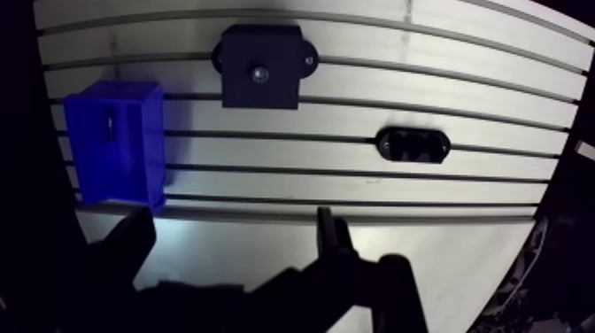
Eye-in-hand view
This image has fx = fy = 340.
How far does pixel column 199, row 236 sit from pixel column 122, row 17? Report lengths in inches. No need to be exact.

13in

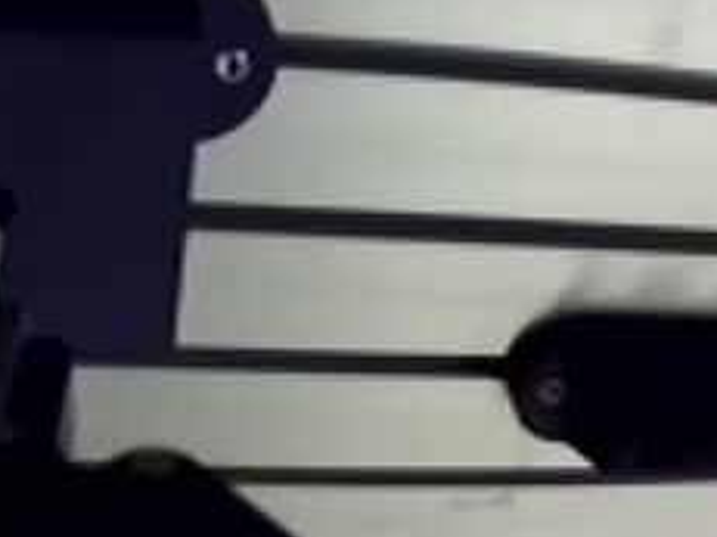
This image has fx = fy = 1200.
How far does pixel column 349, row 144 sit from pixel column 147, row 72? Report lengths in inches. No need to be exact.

4in

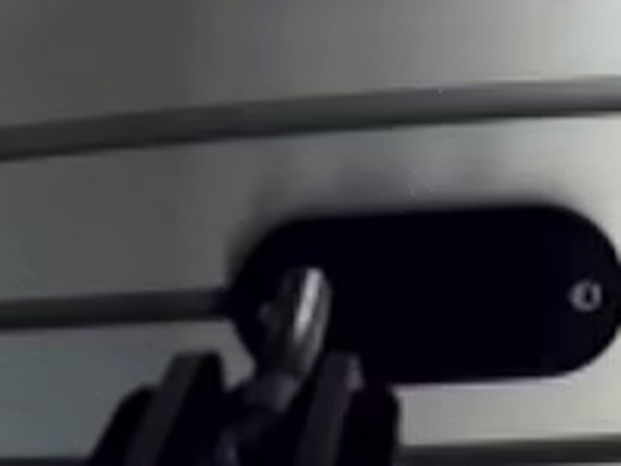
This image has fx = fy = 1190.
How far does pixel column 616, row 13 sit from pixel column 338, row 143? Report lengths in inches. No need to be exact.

3in

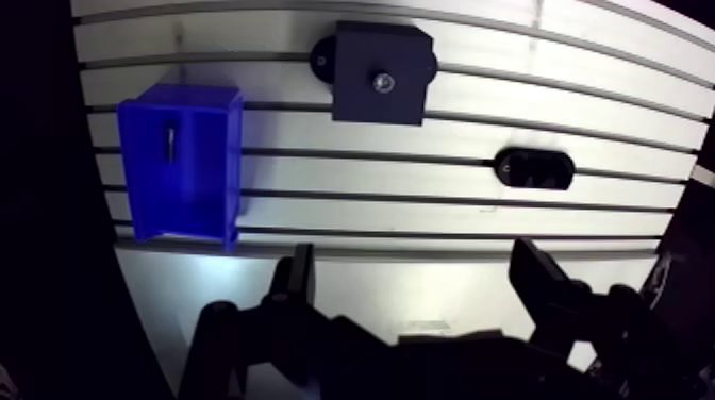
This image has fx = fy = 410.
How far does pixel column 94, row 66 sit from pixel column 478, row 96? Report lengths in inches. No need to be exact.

16in

